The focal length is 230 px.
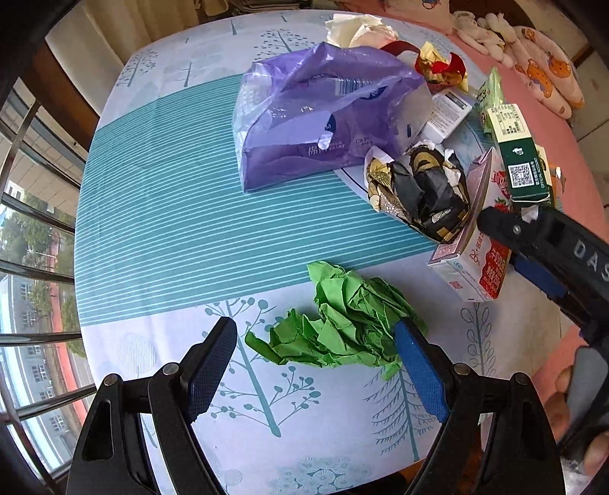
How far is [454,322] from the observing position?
189 millimetres

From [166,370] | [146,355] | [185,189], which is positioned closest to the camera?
[166,370]

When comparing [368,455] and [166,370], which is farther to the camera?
[368,455]

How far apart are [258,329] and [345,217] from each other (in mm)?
115

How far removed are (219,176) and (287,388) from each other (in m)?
0.188

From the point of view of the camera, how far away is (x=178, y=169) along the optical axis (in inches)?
7.47

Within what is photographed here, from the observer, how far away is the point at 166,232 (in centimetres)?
17.5

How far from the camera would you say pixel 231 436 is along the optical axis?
0.143 m

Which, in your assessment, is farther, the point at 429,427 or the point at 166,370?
the point at 429,427

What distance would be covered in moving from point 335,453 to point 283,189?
23.6cm

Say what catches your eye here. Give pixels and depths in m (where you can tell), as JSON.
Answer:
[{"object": "purple plastic bag", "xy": [324, 114]}, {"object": "crumpled green paper", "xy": [342, 324]}, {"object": "tablecloth", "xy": [160, 213], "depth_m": 0.179}, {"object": "black-and-gold crumpled wrapper", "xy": [423, 190]}]

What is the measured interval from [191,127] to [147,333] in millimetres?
213

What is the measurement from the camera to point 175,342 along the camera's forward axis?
15.5cm

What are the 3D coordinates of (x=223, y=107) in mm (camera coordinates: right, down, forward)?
(-101, -171, 211)

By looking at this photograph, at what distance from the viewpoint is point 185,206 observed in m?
0.182

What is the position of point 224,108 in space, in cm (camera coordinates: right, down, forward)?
(-10.0, -17.0, 21.1)

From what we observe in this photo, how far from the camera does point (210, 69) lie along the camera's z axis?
0.228 meters

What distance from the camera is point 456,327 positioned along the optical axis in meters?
0.188
